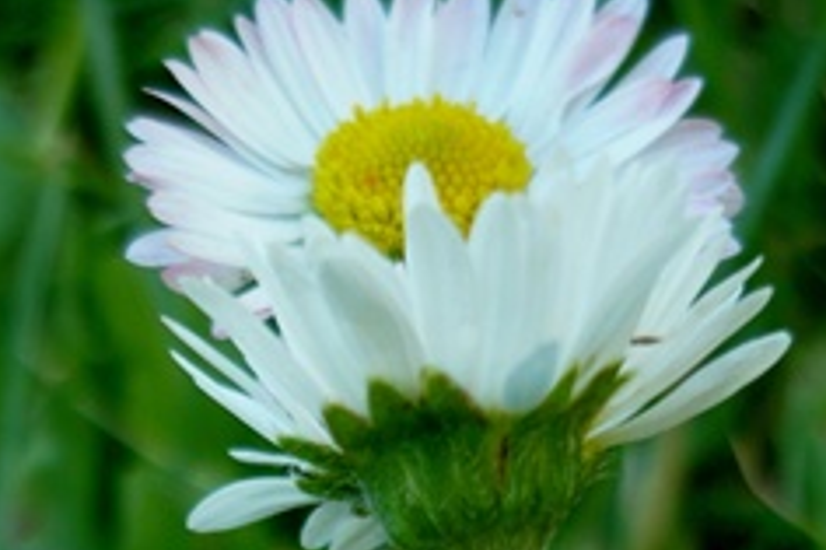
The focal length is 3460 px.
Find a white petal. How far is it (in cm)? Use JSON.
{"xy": [701, 390], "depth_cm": 12.4}
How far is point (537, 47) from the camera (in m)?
0.142
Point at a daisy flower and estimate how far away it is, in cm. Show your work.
Location: (400, 117)
Edge pixels: (127, 159), (694, 82)
Span in pixels = √((694 - 127)² + (159 - 82)²) = 572 px
True span ≈ 2.3 cm
Distance from the camera = focal length × true span / span in pixels = 3460 × 2.3 / 572 = 13.9 cm
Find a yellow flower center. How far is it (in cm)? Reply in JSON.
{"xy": [400, 145], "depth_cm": 13.5}
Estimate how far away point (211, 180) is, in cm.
13.5
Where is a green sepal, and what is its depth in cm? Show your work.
Location: (456, 467)
Edge pixels: (295, 471), (603, 460)
Span in pixels = √((603 - 295)² + (471 - 460)²) = 308 px
True span ≈ 1.1 cm
Distance from the camera = focal length × true span / span in pixels = 3460 × 1.1 / 308 = 12.4 cm
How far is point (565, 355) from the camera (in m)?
0.120
